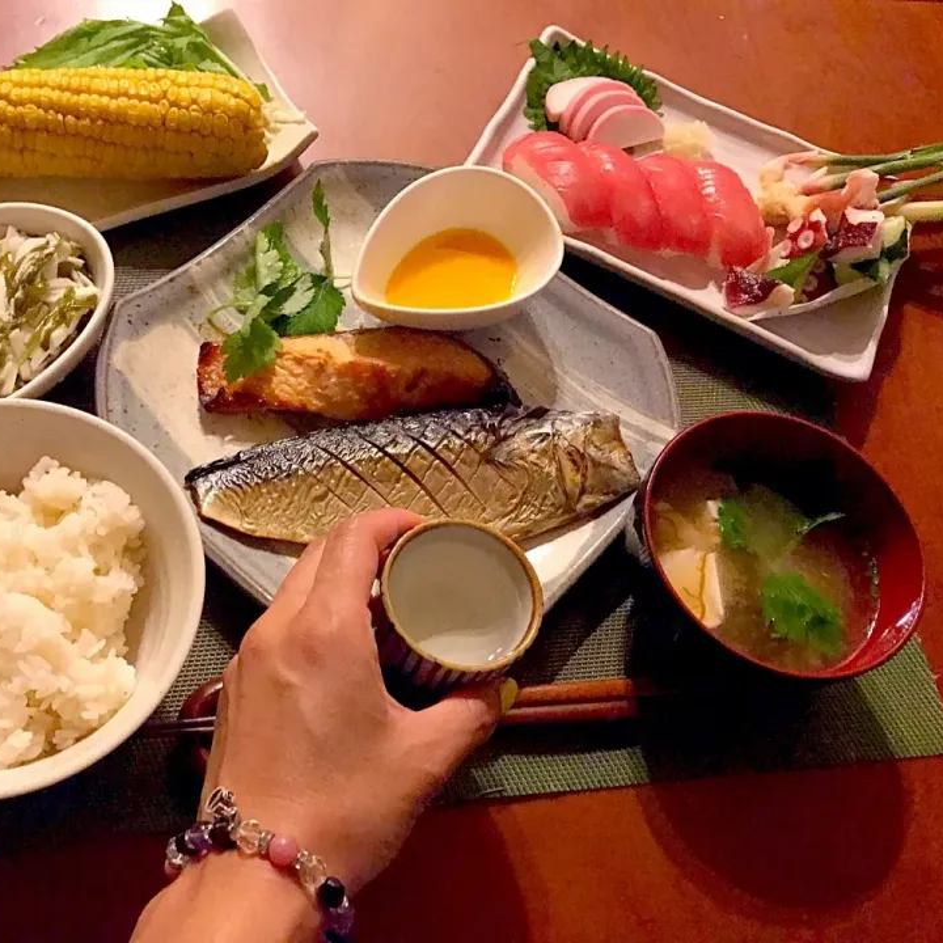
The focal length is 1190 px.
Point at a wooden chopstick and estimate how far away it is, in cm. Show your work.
Pixel: (521, 710)
Endpoints: (136, 734), (659, 690)
Size in the image = √((659 − 136)² + (734 − 690)²) = 525 px
Physical size ≈ 17.4 cm
Distance from the camera = focal length × physical size ÷ size in the image = 1190 × 17.4 ÷ 525 = 39.4 cm
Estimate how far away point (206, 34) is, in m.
0.525
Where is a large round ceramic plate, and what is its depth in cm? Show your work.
Pixel: (525, 350)
Endpoints: (105, 338), (671, 393)
Size in the image = √((671 − 105)² + (393 − 338)²) = 569 px
Physical size ≈ 22.0 cm
Distance from the camera = focal length × physical size ÷ size in the image = 1190 × 22.0 ÷ 569 = 46.0 cm
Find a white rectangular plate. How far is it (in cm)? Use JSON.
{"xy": [70, 194], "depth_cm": 49.0}
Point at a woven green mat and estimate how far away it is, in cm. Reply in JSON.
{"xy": [566, 641], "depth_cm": 41.7}
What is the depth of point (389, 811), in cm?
31.8
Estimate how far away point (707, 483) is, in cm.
41.8
